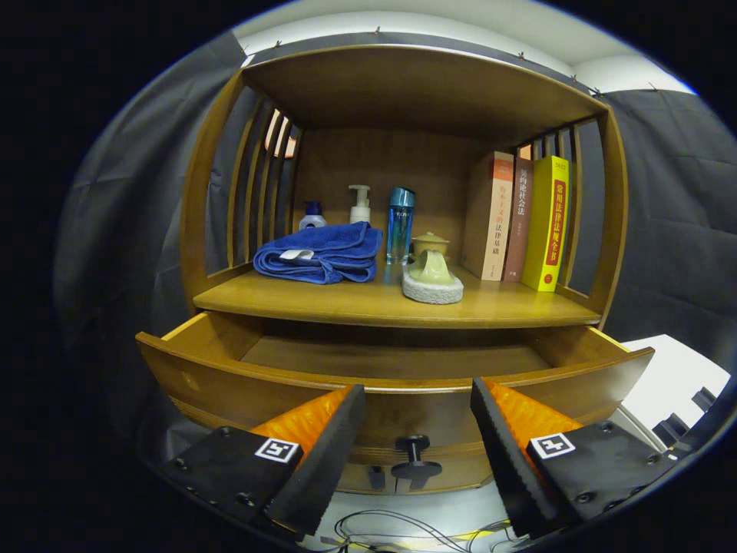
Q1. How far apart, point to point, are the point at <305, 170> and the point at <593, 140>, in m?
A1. 1.203 meters.

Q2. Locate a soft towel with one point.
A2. <321, 252>

